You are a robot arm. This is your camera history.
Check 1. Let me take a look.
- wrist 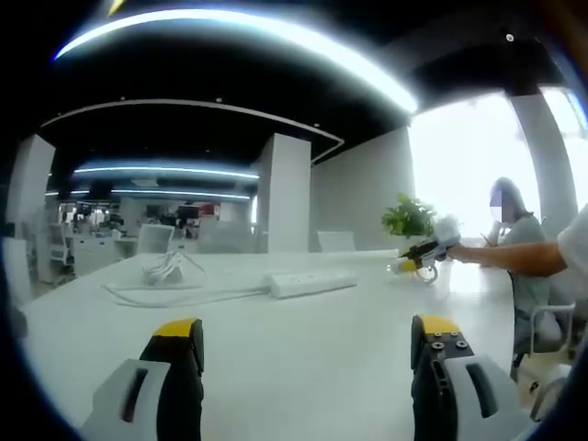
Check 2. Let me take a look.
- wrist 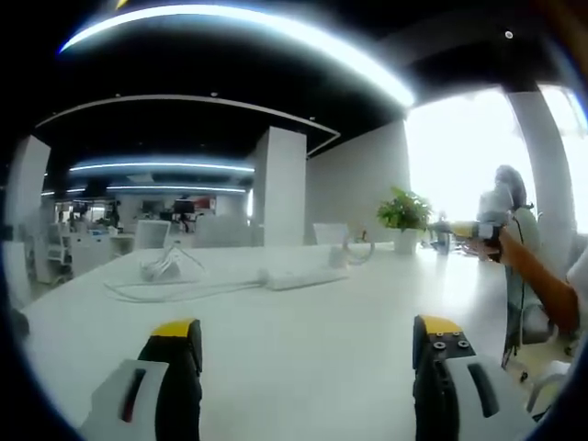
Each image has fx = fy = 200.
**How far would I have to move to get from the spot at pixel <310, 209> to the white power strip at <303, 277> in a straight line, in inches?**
about 153.8 inches

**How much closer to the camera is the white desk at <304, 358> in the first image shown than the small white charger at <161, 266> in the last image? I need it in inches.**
7.4 inches

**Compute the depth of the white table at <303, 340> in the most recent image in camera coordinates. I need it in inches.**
about 7.2 inches

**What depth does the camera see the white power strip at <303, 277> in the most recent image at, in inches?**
about 14.7 inches

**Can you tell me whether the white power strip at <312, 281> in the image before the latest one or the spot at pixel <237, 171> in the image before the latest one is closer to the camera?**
the white power strip at <312, 281> in the image before the latest one

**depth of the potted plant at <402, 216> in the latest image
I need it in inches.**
about 36.4 inches

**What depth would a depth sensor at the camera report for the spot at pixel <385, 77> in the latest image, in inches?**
about 60.1 inches

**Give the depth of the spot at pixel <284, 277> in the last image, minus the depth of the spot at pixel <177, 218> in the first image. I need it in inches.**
-149.5 inches

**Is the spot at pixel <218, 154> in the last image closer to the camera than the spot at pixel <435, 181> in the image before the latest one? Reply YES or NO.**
NO

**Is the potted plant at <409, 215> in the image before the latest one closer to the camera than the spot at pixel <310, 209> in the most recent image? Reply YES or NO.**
YES

